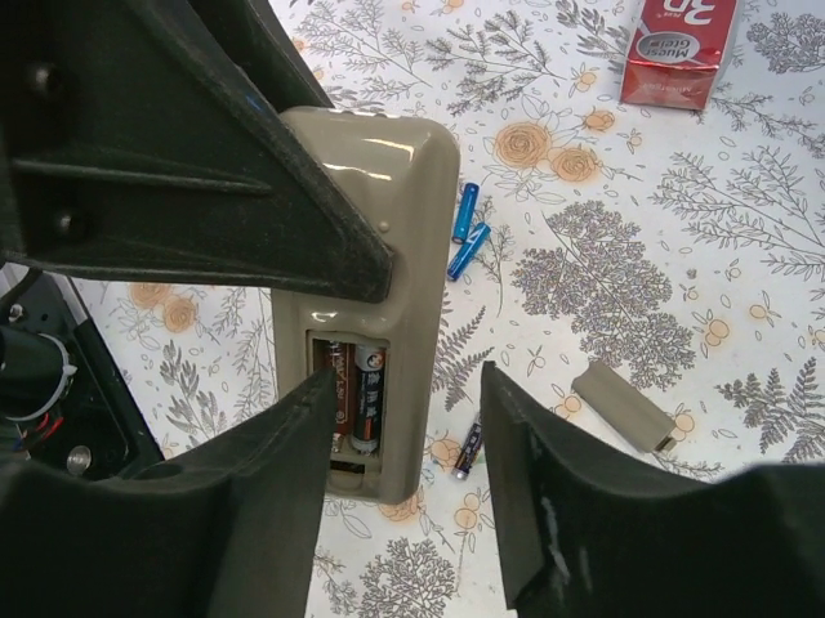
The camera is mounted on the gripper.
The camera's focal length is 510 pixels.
**Where in the image do you see a red box, and how far from the camera (in m)?**
(679, 45), 0.318 m

**Give the pixel coordinates of the battery cover.**
(625, 406)

